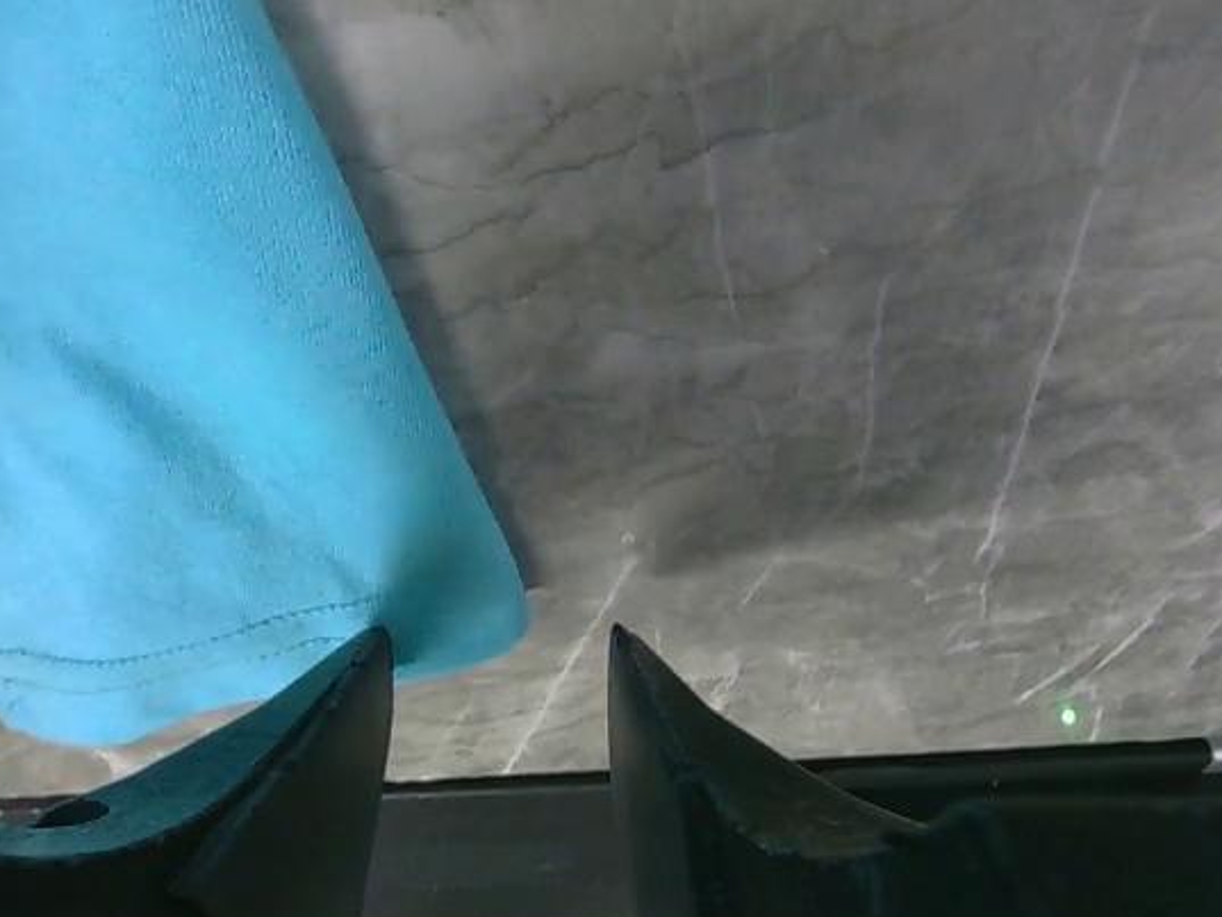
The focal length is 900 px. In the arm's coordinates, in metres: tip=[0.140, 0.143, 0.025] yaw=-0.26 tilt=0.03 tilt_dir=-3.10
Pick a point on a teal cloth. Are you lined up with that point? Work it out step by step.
Teal cloth: pixel (124, 453)
Spot straight below the gripper: (500, 598)
Offset right in the image ~ -0.055 m
Offset up in the image ~ 0.034 m
Image right, in the arm's axes = (cos(yaw), sin(yaw)) = (cos(-0.26), sin(-0.26)) = (0.966, -0.257)
Image up, in the arm's axes = (-sin(yaw), cos(yaw)) = (0.257, 0.966)
Move = offset right * image right + offset up * image up = -0.055 * (0.966, -0.257) + 0.034 * (0.257, 0.966) = (-0.044, 0.047) m
New position = tip + move = (0.140, 0.143) + (-0.044, 0.047) = (0.096, 0.190) m
Length of the move = sqrt((-0.044)**2 + 0.047**2) = 0.064 m
Lined up (within 0.02 m)? 0.064 >= 0.02, so no
